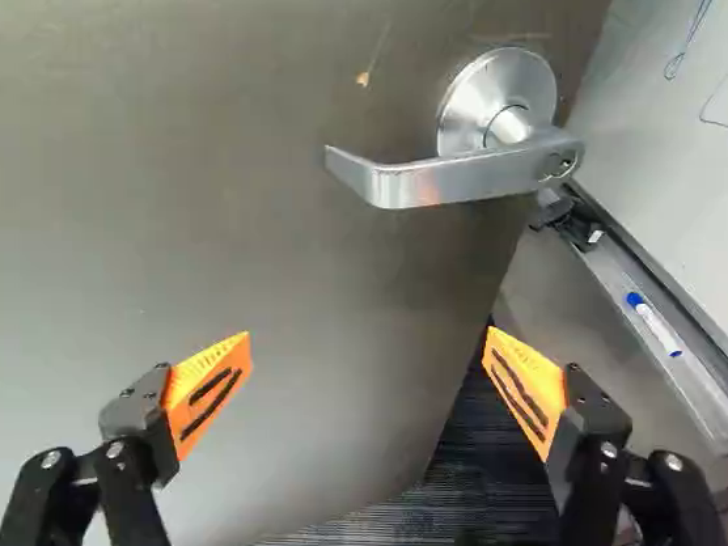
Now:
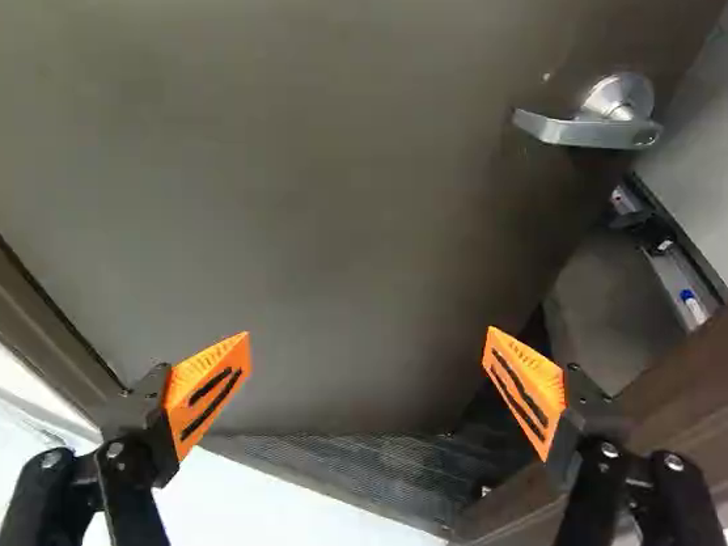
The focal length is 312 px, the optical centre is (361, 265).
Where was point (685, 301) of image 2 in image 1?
[635, 308]
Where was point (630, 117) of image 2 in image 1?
[524, 131]
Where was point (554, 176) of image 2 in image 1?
[435, 229]
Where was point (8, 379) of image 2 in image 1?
out of view
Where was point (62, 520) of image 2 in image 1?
on the gripper
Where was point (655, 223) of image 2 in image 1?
[580, 212]
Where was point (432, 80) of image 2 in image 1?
[123, 125]
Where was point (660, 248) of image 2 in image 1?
[591, 241]
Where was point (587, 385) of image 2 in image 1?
on the gripper
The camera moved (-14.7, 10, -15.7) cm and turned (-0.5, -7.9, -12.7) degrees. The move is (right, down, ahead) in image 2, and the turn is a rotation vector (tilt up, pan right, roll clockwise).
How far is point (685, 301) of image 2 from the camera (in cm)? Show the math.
Match in image 1: (635, 308)
Lens distortion: too large to triangulate
Estimated depth ≈ 58.6 cm
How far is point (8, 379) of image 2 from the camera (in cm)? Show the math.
Match in image 1: out of view, so can't triangulate
Estimated depth ≈ 70.5 cm
